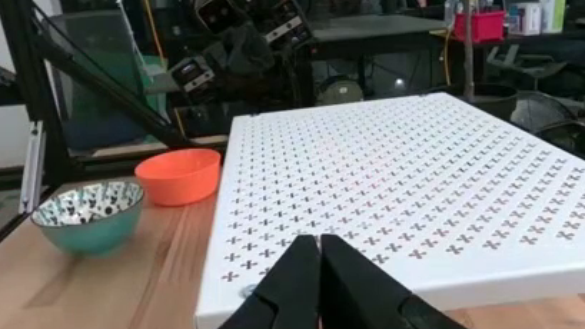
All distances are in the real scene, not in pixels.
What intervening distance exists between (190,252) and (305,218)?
293mm

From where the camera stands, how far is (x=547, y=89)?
3.26m

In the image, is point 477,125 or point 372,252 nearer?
point 372,252

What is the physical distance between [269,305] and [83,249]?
478 mm

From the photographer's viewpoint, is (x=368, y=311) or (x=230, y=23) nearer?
(x=368, y=311)

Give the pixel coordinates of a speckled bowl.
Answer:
[90, 213]

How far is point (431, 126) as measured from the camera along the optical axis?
1.261 ft

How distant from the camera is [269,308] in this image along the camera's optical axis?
0.223 feet

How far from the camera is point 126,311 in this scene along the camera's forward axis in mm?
412

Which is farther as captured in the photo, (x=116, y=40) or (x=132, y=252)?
(x=116, y=40)

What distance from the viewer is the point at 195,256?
0.49 meters

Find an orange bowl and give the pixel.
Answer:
[179, 173]

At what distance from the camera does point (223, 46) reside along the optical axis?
0.58 metres

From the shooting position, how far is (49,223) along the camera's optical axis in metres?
0.52

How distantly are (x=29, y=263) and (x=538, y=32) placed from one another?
2345 mm

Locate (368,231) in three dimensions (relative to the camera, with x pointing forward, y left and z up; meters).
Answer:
(0.223, -0.037, -0.032)

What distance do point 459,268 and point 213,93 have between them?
0.47 metres

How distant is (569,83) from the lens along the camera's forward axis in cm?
325.5

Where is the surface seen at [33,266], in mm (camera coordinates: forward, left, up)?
(509, 295, -117)
